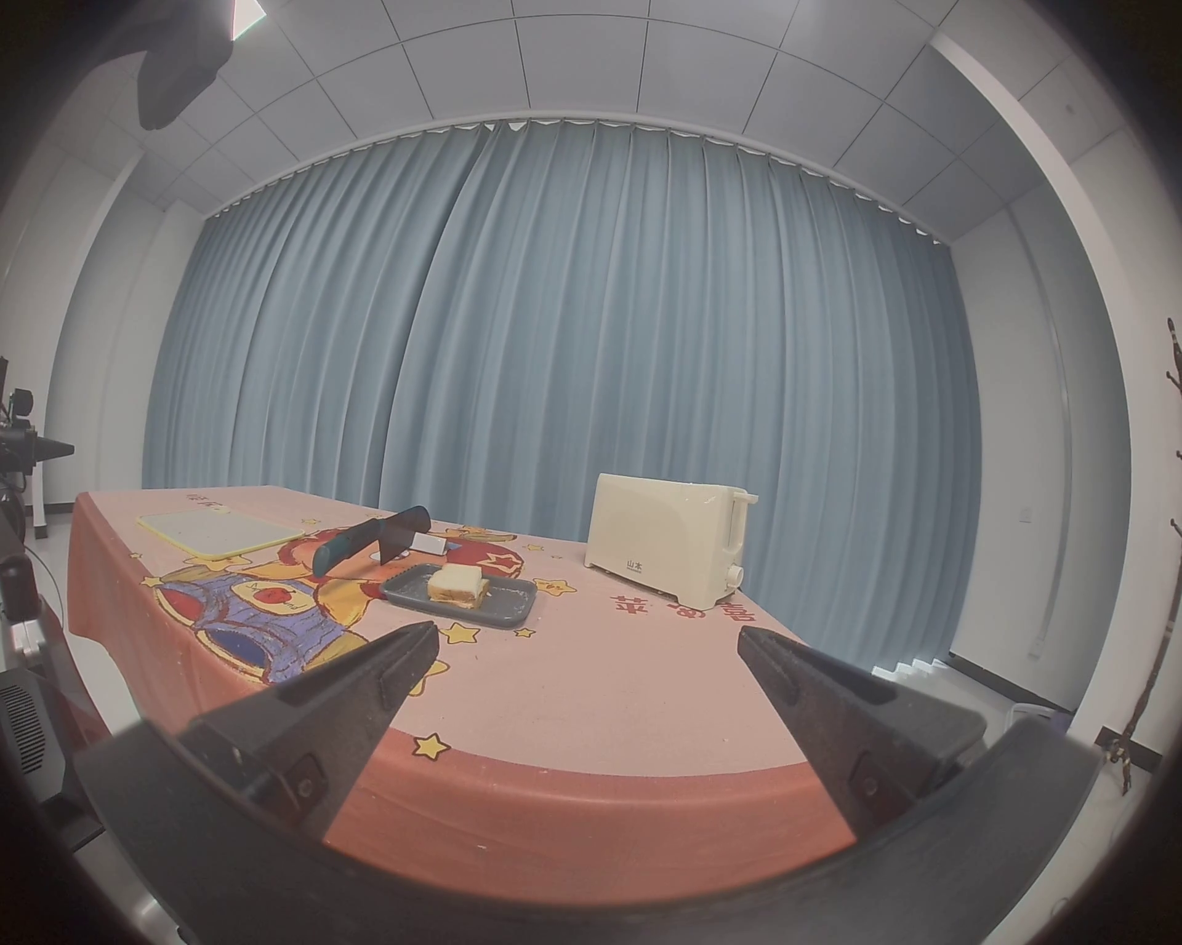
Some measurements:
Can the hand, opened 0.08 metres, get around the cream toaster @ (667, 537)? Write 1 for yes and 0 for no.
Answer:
0
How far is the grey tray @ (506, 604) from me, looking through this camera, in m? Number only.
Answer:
0.32
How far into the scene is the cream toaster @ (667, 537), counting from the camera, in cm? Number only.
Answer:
41
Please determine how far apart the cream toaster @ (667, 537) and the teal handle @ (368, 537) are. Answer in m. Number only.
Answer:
0.36
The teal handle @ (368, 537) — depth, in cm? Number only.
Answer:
31
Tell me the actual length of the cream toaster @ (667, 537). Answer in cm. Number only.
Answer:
23
